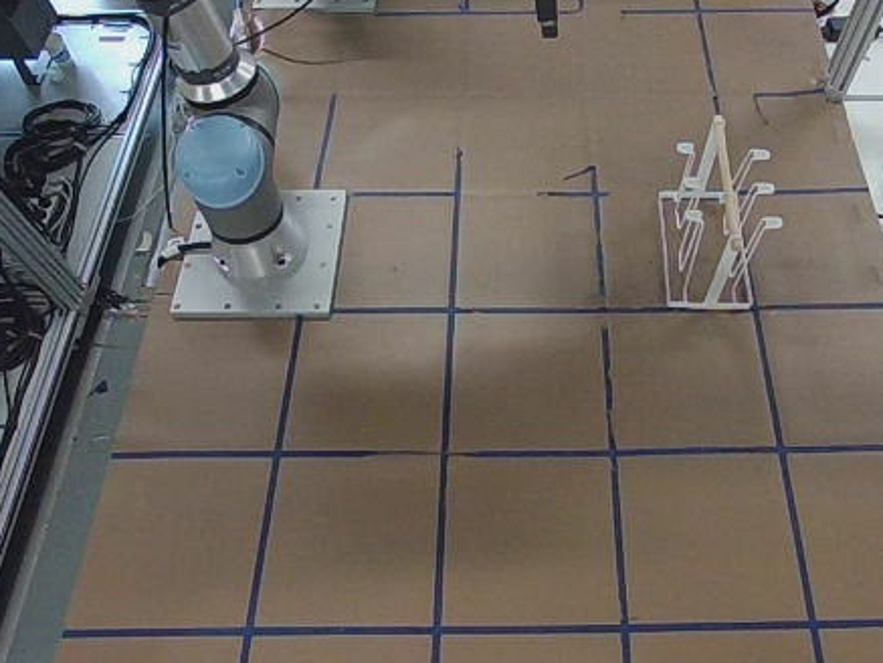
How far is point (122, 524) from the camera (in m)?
1.02
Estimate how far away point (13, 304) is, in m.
1.95
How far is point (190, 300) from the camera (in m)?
1.18
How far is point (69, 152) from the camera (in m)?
2.22
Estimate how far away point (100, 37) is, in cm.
249.0
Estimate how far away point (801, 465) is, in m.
1.05
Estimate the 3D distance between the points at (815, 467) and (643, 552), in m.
0.28
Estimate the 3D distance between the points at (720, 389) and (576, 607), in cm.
38.7
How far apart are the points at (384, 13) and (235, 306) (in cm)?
74.5
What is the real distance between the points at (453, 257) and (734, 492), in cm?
57.5
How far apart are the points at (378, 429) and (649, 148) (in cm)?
70.5
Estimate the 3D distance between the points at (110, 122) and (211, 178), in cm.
160.3
